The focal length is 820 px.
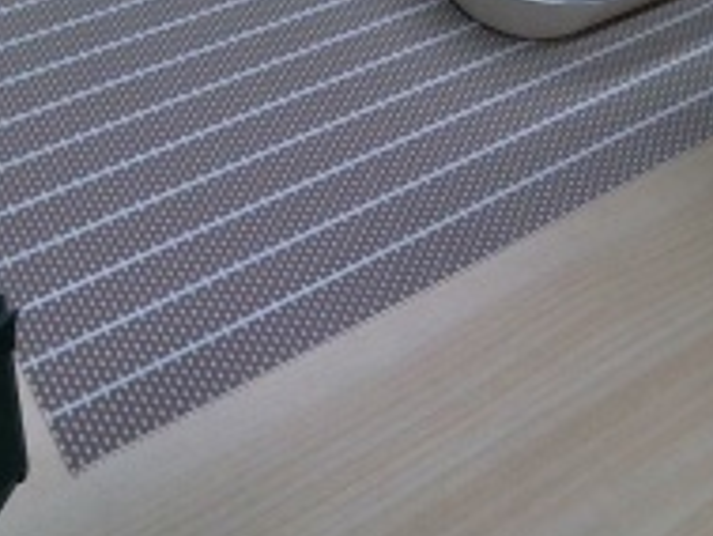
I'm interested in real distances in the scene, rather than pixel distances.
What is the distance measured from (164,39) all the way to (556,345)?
12.9cm

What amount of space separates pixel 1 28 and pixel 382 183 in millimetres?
110

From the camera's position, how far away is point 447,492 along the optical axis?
0.523 ft

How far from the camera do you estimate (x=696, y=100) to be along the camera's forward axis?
225 millimetres

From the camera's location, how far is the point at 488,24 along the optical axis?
0.230 meters

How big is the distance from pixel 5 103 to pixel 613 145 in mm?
154

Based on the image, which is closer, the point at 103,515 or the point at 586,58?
the point at 103,515

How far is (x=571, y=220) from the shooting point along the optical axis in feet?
0.652

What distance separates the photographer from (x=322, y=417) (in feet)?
0.542

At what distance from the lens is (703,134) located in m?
0.219

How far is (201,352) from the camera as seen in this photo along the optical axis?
170mm

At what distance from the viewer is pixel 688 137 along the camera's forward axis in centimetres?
21.8

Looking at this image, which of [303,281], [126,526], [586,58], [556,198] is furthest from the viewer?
[586,58]

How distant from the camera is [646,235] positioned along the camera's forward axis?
0.199 m

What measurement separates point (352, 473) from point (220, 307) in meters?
0.046

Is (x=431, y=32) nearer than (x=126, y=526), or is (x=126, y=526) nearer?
(x=126, y=526)

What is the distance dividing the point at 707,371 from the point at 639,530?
0.041m

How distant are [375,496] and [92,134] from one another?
111 mm

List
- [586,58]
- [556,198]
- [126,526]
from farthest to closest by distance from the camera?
[586,58] → [556,198] → [126,526]

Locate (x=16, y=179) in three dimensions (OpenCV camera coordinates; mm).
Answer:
(-79, -21, 189)

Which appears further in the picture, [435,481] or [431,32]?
[431,32]

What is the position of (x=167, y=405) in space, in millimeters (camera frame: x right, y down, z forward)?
(-38, 28, 163)

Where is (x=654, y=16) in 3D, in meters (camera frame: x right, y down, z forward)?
(0.087, -0.073, 0.242)
